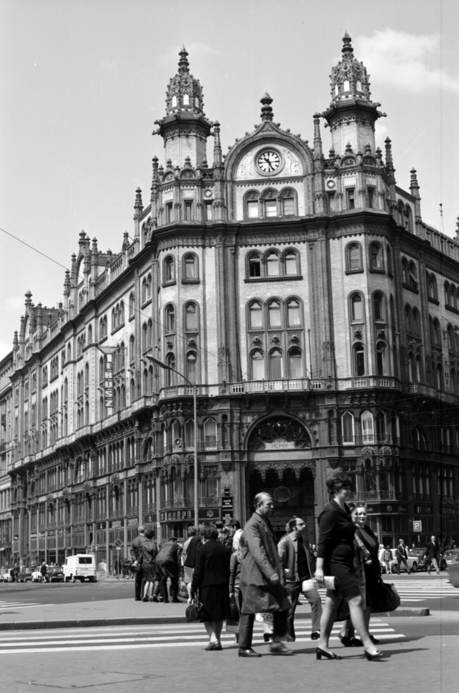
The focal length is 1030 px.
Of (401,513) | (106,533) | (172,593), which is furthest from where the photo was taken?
(106,533)

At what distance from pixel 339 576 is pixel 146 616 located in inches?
345

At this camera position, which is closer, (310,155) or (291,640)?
(291,640)

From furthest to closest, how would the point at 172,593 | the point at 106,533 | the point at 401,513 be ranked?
the point at 106,533 > the point at 401,513 > the point at 172,593

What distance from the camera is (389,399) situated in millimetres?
63312

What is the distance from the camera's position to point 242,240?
66500mm

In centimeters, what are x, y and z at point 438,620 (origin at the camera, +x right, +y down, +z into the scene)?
(359, 469, 1773)

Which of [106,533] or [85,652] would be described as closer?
[85,652]

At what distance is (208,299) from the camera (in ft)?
215

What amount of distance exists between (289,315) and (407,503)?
13.8m

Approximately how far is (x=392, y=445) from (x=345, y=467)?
3249 mm

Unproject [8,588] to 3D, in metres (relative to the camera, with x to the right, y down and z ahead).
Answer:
(-10.42, 11.39, 48.66)

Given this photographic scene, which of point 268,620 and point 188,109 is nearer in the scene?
point 268,620

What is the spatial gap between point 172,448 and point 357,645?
2020 inches

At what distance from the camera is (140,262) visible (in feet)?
237

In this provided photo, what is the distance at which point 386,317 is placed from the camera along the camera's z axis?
64812 millimetres

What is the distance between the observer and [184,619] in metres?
19.5

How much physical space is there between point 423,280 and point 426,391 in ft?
27.9

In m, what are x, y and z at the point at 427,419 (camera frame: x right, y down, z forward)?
(13.16, 4.87, 68.69)

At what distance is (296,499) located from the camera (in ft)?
210

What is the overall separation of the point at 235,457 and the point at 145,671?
169ft

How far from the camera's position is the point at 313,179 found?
66.8 meters

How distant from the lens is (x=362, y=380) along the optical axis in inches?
2479
